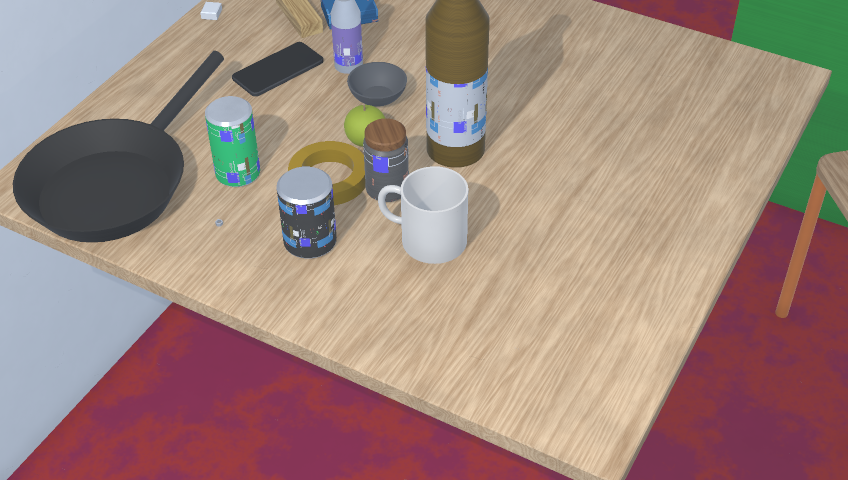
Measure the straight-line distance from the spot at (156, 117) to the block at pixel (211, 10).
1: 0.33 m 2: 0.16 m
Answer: 1
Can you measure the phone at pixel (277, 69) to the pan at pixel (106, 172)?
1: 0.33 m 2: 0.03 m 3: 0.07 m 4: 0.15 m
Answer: 1
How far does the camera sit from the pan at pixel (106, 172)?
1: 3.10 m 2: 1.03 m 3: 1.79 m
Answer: 3
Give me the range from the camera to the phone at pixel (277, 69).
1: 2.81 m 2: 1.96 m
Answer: 2
